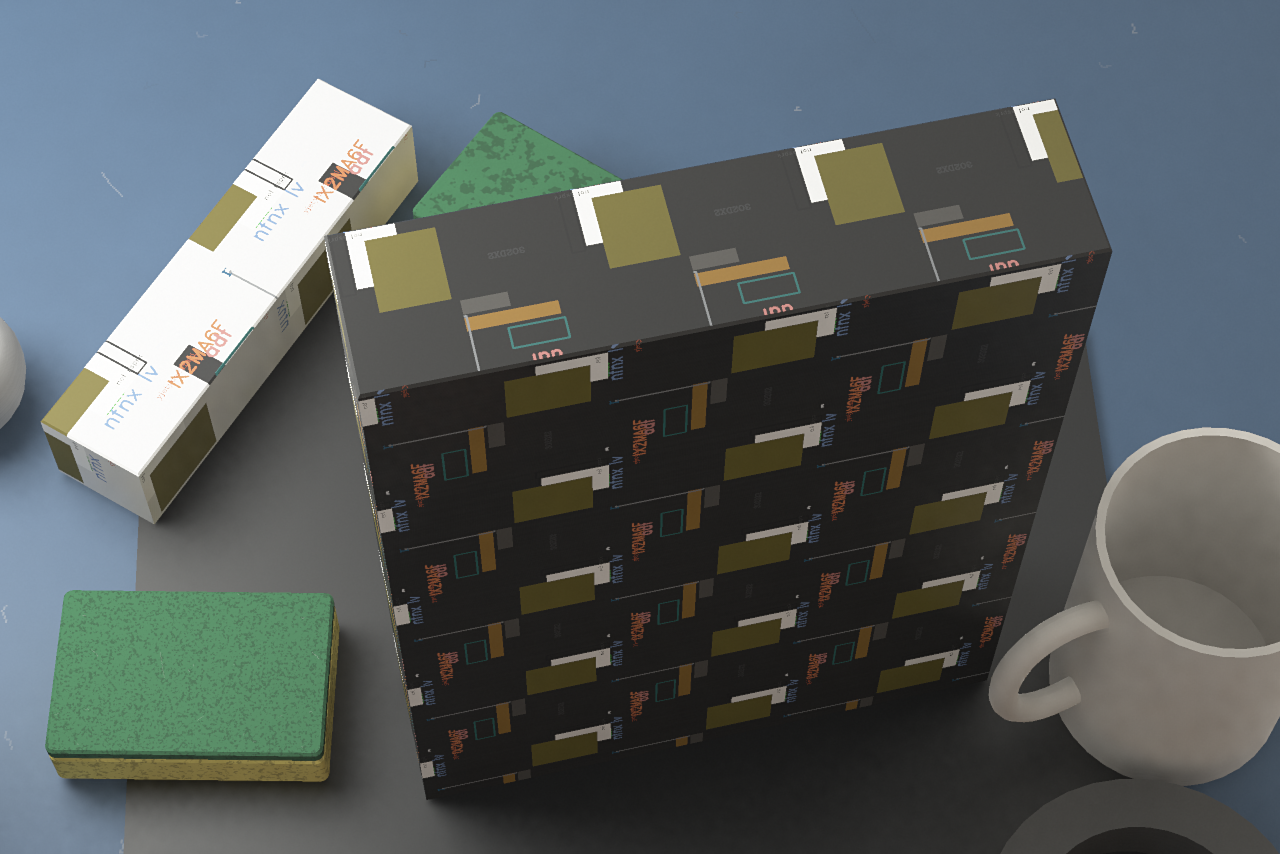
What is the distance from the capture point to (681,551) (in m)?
0.834

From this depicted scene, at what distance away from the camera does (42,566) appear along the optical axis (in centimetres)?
100.9

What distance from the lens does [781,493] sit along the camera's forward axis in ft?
2.676

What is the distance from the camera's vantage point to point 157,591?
0.973m

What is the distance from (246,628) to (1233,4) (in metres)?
0.495

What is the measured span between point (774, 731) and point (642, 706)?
6.6 centimetres

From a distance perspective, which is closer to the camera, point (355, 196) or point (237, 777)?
point (237, 777)

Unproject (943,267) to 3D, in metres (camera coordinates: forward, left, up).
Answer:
(0.731, -0.082, 0.043)

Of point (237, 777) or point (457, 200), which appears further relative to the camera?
point (457, 200)

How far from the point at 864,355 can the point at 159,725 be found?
326mm

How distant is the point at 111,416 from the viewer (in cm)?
99.2

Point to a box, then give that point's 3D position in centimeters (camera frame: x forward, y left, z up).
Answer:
[715, 436], at (77.4, -2.2, -0.3)

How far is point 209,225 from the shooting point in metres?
1.033

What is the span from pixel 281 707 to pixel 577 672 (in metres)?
0.120

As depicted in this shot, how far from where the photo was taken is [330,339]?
3.461 ft

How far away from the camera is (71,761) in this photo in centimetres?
94.9

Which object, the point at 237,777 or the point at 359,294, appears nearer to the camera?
the point at 359,294

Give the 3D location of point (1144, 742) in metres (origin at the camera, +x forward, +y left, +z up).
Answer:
(0.940, -0.175, -0.109)
